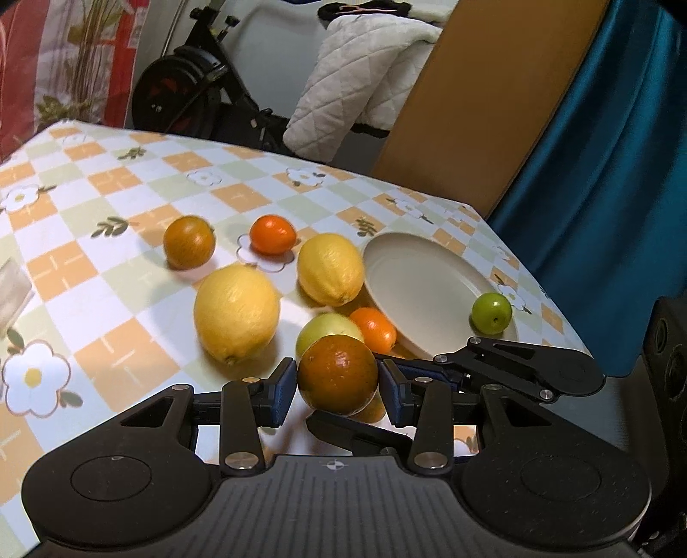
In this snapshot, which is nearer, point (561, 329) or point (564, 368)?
point (564, 368)

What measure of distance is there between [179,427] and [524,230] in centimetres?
80.8

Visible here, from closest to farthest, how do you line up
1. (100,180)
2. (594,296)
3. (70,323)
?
(70,323), (100,180), (594,296)

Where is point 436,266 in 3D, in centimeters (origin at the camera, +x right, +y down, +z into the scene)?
(12.5, -3.0, 39.1)

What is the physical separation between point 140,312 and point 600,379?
29.7cm

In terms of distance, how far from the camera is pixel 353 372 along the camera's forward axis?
14.0 cm

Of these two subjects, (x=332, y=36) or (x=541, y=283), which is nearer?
(x=541, y=283)

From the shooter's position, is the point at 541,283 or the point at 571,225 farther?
the point at 541,283

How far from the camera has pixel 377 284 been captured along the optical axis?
0.32 metres

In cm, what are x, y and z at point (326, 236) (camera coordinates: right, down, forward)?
(-0.9, -4.5, 26.6)

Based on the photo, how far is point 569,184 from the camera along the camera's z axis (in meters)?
0.57

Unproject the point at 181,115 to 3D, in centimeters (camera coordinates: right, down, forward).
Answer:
(-61.5, -69.1, 102.6)

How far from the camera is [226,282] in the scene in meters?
0.19

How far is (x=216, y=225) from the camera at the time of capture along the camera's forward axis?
30.3 centimetres

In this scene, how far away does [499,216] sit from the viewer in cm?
71.9

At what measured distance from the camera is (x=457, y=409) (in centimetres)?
9.3

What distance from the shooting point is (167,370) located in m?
0.18

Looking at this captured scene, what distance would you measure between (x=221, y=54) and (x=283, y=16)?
1.191 ft

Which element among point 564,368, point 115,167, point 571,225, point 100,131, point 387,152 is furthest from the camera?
point 387,152

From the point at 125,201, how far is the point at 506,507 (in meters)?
0.37

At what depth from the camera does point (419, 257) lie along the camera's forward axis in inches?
15.34

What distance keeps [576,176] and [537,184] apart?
0.344ft
